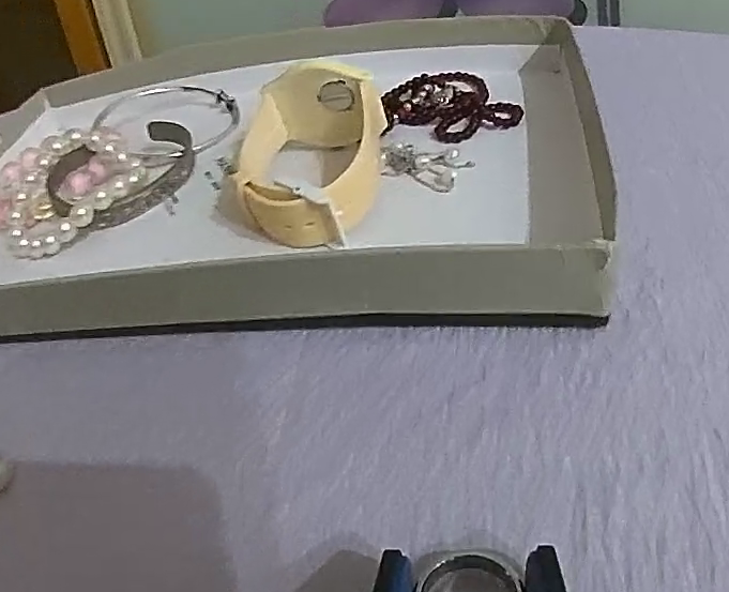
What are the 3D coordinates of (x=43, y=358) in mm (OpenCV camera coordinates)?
(-109, 17, 203)

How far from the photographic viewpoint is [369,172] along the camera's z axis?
0.21 meters

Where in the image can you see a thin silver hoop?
(172,111)

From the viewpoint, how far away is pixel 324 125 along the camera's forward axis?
25.6cm

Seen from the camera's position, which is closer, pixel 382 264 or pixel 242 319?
pixel 382 264

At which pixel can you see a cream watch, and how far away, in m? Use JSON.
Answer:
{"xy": [312, 160], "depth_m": 0.265}

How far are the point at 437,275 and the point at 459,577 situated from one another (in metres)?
0.07

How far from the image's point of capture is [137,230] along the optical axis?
0.814 feet

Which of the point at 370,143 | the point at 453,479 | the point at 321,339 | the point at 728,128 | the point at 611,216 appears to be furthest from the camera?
the point at 728,128

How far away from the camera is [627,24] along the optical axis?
65.2 centimetres

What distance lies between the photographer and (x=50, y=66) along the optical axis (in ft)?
6.92

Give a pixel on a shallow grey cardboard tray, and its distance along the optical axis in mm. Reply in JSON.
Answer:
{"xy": [215, 309], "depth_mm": 186}

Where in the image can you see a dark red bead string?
(456, 103)

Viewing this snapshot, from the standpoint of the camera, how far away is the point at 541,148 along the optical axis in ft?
0.80

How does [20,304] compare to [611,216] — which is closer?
[611,216]

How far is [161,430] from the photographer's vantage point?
169mm

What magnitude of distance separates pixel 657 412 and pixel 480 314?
0.05 metres

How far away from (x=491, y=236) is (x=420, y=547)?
10.9cm

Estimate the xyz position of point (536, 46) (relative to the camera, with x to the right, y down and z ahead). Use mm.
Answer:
(79, -124, 298)

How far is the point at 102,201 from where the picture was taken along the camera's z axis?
0.24m

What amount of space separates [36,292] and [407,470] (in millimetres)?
129
